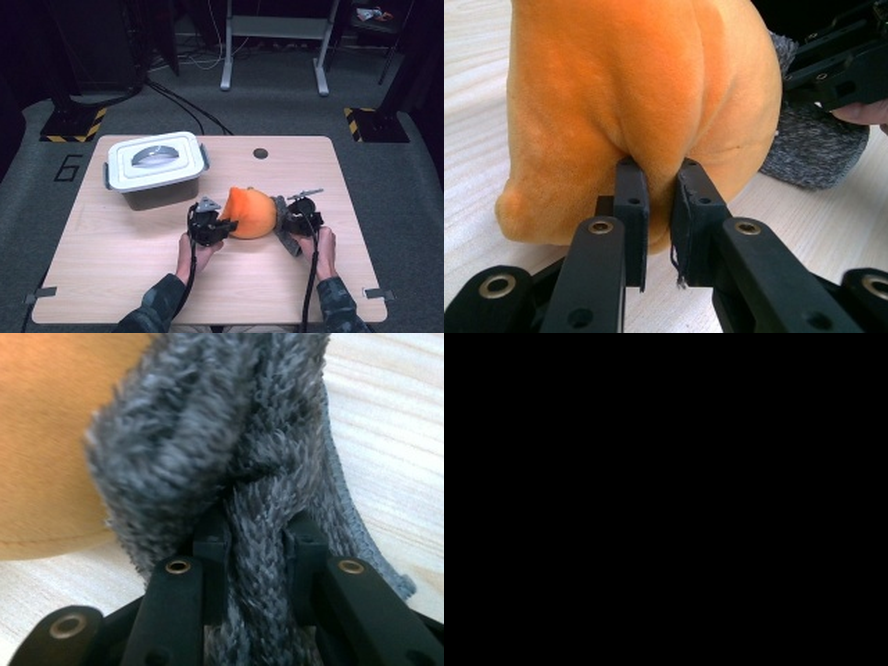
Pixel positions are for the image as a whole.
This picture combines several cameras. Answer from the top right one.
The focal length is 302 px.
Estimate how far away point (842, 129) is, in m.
0.186
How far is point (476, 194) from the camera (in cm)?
15.2
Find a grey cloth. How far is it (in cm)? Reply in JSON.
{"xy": [812, 149], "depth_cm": 19.9}
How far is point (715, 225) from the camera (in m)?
0.077
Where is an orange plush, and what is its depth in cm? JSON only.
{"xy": [634, 89], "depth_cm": 9.5}
